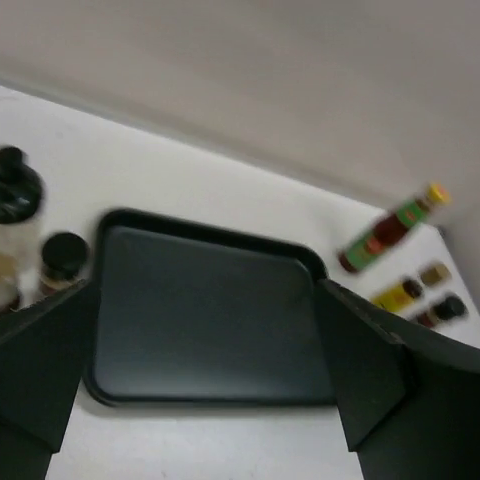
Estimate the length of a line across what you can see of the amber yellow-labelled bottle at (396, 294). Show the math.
Real span ≈ 3.3 cm
Edge pixels: (391, 286), (405, 307)
Apparent span = √((405 - 391)² + (307 - 286)²) = 25 px
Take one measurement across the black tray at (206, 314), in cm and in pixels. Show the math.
Real span ≈ 22.4 cm
Edge pixels: (209, 227), (209, 401)
Apparent span = 401 - 227 = 174 px
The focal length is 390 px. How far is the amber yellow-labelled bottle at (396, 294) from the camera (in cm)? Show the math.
Depth = focal length × real span / apparent span = 390 × 3.3 / 25 = 51.5 cm
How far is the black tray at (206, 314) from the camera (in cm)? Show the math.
Depth = focal length × real span / apparent span = 390 × 22.4 / 174 = 50.2 cm
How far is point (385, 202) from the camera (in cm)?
83.9
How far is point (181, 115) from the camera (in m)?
0.644
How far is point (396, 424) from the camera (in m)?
0.080
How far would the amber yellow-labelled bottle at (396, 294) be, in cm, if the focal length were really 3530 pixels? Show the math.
Depth = focal length × real span / apparent span = 3530 × 3.3 / 25 = 466.0 cm
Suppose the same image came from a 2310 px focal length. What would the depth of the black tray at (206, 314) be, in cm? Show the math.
Depth = focal length × real span / apparent span = 2310 × 22.4 / 174 = 297.4 cm
